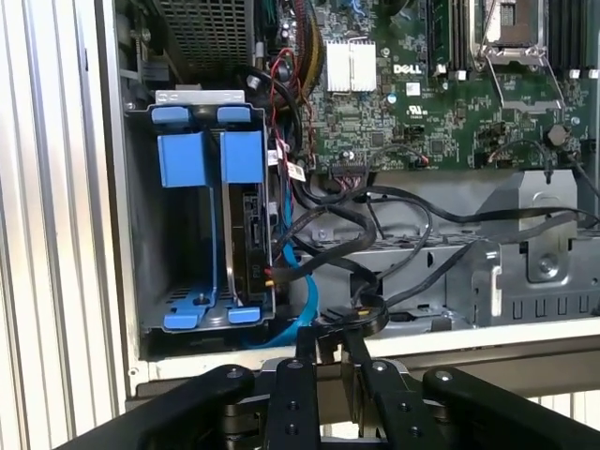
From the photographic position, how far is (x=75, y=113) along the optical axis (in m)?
0.317

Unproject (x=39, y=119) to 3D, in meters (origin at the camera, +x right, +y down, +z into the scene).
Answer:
(-0.221, -0.094, 0.312)

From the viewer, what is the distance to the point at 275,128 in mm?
256

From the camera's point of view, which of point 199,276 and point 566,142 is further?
point 566,142

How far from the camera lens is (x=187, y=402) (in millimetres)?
96

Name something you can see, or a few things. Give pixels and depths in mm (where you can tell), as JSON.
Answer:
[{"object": "disk", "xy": [254, 230], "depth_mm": 199}, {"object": "blue flat wire", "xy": [312, 298]}]

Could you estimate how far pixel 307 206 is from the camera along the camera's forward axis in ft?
1.078

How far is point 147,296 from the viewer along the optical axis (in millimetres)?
205

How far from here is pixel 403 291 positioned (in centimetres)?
26.8

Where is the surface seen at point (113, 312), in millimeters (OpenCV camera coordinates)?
(-166, 74, 330)

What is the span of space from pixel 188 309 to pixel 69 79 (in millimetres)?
245

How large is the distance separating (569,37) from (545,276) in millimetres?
241

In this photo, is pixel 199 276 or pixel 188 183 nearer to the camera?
pixel 188 183

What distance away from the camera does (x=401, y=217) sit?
0.359m

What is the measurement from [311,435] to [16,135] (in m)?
0.356

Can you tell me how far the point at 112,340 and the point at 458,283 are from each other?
294 mm

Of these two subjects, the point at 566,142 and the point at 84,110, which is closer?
the point at 84,110

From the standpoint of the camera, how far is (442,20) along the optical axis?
12.45 inches
